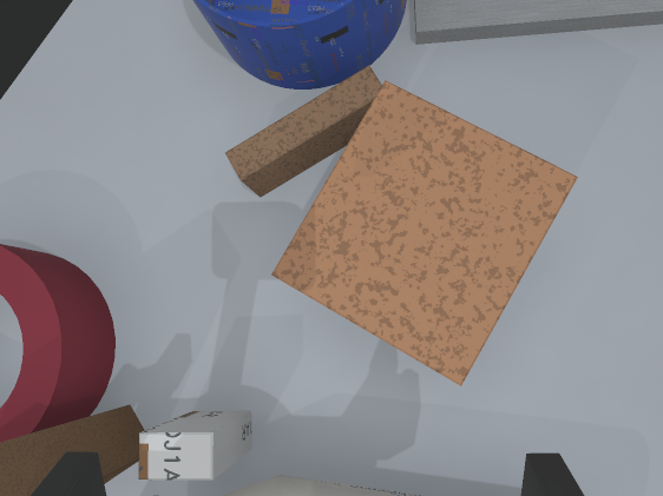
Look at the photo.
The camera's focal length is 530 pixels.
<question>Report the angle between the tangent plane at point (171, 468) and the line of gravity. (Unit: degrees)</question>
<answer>90°</answer>
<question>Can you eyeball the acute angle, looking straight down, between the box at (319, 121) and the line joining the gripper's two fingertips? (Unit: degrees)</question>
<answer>30°</answer>
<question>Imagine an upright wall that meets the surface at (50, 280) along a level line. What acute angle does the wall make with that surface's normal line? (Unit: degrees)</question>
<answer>89°</answer>
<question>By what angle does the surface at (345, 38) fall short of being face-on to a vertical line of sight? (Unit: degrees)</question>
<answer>90°</answer>
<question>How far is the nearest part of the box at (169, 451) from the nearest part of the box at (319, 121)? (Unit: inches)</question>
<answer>4.7 inches</answer>
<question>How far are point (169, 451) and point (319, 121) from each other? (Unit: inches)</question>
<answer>6.7 inches</answer>
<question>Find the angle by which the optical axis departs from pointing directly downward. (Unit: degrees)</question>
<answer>11°</answer>
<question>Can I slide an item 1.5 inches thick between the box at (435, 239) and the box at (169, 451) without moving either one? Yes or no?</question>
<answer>Yes</answer>
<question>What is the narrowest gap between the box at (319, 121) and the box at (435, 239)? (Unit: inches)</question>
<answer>0.4 inches</answer>
